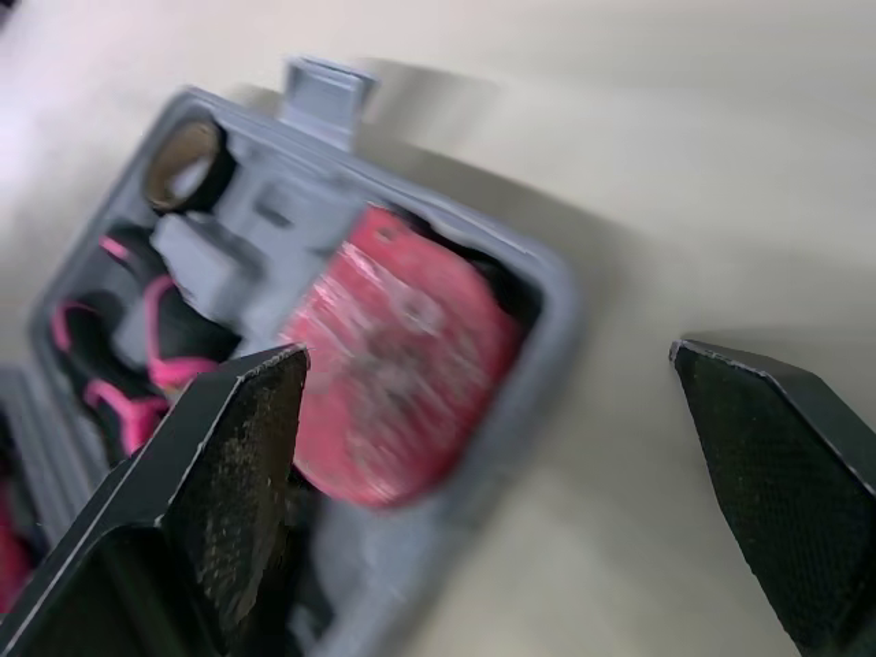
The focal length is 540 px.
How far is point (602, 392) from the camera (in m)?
0.10
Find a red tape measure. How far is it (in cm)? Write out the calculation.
Position in the image: (398, 371)
Endpoints: (313, 482), (458, 257)
Size in pixels = √((458 − 313)² + (482 − 257)²) = 268 px
Actual size ≈ 5.4 cm
Distance = focal length × actual size ÷ size in pixels = 540 × 5.4 ÷ 268 = 10.9 cm
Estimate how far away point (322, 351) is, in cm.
11.9
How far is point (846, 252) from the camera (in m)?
0.09
